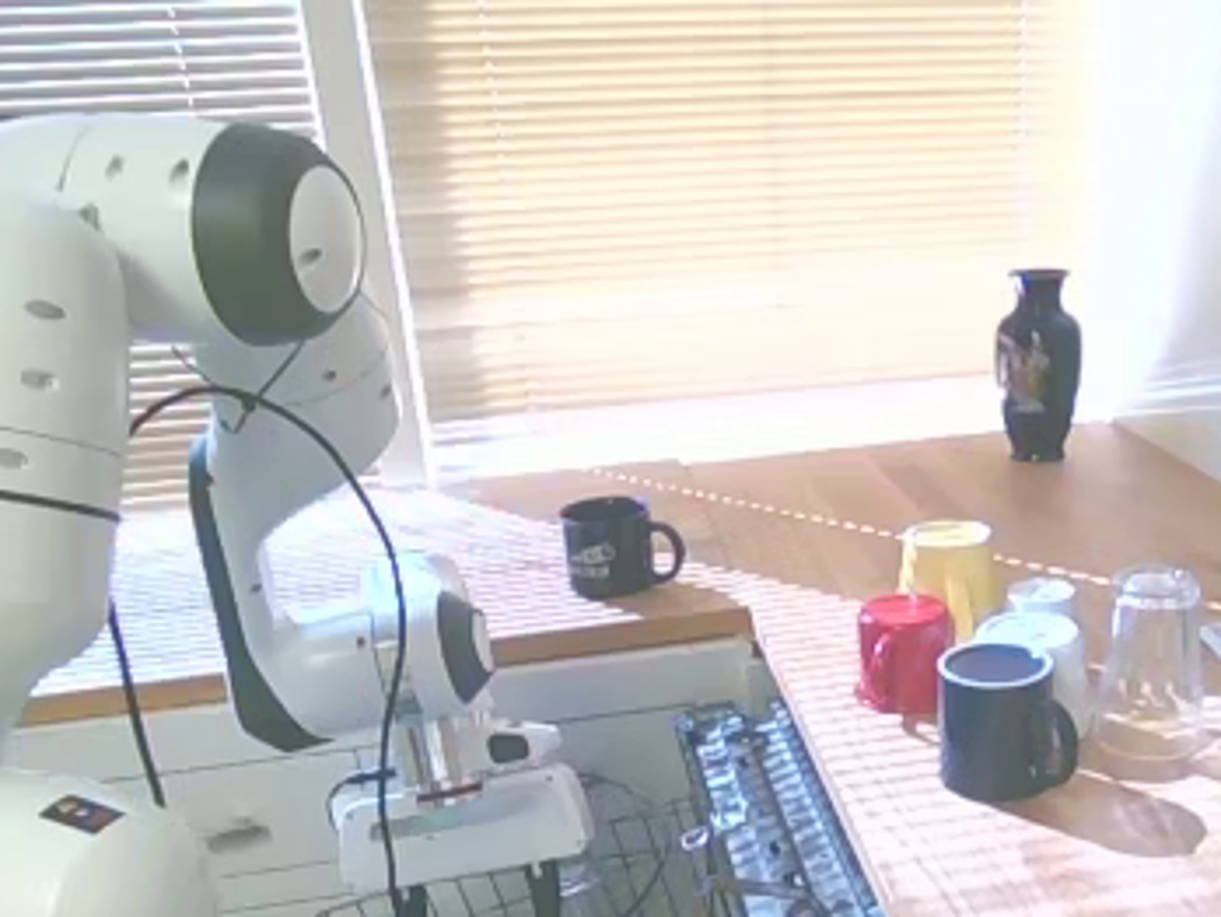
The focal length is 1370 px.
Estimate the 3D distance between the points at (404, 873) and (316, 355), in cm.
46.2
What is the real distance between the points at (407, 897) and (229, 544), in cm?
34.8
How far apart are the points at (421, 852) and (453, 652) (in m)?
0.199
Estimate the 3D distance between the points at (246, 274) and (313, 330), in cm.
4.8
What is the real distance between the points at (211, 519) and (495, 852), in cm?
35.1
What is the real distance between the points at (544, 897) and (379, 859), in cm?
13.4
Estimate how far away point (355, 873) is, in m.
1.090
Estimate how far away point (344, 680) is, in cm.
96.2
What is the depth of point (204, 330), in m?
0.664
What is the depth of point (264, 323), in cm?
65.4
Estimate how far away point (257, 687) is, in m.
0.951
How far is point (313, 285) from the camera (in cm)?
65.5
